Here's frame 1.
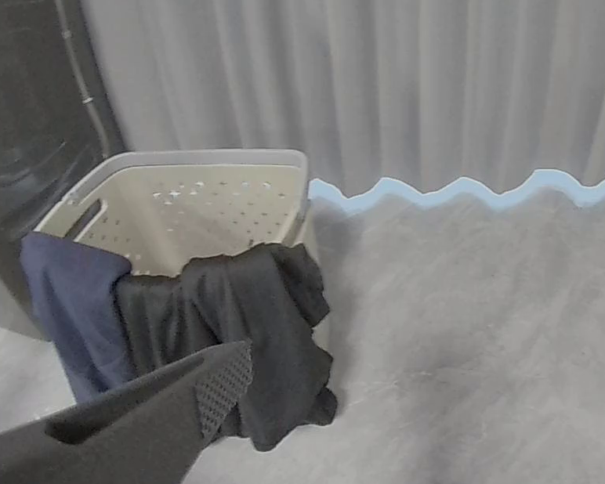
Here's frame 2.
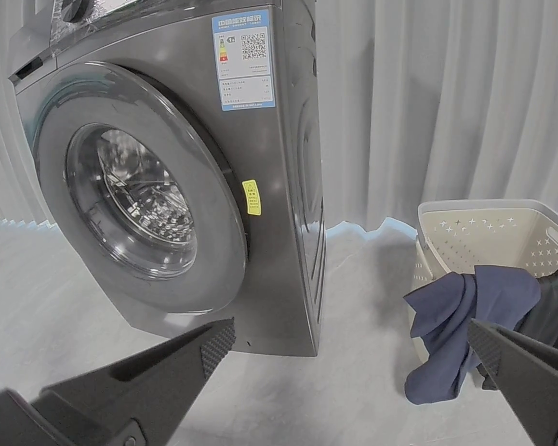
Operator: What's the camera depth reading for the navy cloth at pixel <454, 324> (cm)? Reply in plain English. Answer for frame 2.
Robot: Along the camera's viewing axis, the navy cloth at pixel <454, 324> is 33.8 centimetres out.
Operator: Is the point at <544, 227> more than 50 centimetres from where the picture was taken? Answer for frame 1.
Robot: yes
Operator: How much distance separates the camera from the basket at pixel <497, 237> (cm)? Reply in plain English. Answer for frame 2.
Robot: Measured from the camera, the basket at pixel <497, 237> is 50.6 centimetres away.
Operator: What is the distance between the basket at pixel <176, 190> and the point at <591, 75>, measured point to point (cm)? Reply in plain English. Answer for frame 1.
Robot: Going straight from the basket at pixel <176, 190> to the point at <591, 75> covers 90.8 centimetres.
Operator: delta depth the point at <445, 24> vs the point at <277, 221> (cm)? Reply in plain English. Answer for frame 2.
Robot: Along the optical axis, the point at <445, 24> is offset behind the point at <277, 221> by 12.3 centimetres.
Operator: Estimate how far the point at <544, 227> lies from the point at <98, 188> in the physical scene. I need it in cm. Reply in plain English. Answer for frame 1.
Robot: Taking depth into account, the point at <98, 188> and the point at <544, 227> are 93.4 centimetres apart.
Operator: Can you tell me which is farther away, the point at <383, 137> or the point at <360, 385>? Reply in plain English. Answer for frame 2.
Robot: Comparing the point at <360, 385> and the point at <383, 137>, the more distant object is the point at <383, 137>.
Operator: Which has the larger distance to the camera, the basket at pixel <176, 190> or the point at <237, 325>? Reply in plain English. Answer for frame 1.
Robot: Between the basket at pixel <176, 190> and the point at <237, 325>, the greater distance from the camera belongs to the basket at pixel <176, 190>.
